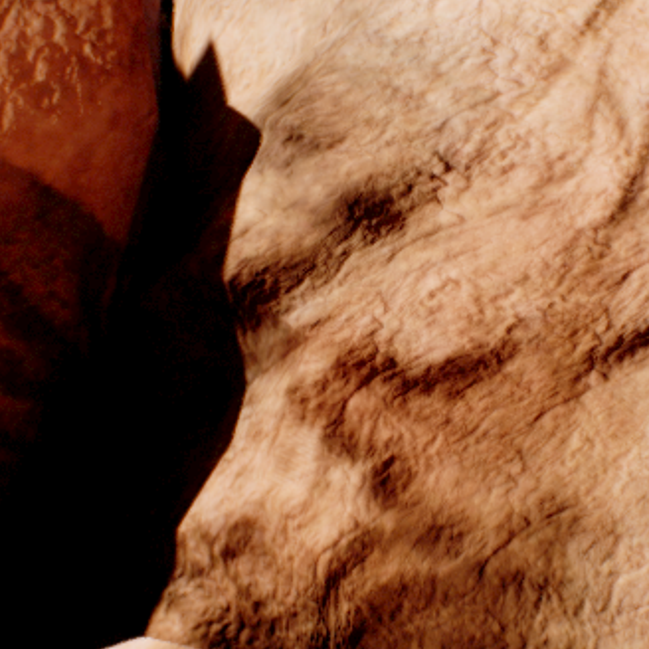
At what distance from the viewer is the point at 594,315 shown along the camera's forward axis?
10.5 ft

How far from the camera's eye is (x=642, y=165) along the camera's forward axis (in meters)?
3.26

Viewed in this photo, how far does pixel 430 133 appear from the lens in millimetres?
3652

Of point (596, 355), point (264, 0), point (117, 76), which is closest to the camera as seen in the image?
point (596, 355)

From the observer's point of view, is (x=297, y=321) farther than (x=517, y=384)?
Yes

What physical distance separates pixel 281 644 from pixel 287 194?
2555 mm

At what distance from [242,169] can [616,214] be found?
2329 millimetres

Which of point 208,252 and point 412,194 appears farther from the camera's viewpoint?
point 208,252

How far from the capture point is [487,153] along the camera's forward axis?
11.4 ft

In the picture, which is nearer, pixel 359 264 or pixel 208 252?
pixel 359 264

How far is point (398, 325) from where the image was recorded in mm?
3413

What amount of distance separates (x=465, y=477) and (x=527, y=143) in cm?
189

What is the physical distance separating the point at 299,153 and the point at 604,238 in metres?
1.84

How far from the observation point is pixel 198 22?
5136 millimetres

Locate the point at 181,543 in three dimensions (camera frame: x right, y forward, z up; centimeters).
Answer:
(-82, 399, -131)

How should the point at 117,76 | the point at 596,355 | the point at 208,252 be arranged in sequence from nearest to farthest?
1. the point at 596,355
2. the point at 117,76
3. the point at 208,252

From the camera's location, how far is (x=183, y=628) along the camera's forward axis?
3.99 m

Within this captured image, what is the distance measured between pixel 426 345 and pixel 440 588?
4.15 ft

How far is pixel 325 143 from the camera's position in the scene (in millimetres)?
3812

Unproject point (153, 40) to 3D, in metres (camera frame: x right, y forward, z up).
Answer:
(-0.92, 3.76, 1.59)

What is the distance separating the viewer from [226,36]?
4.89 meters

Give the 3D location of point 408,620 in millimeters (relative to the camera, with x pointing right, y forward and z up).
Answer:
(451, 3222, -1520)

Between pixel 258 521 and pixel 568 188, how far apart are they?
256 cm
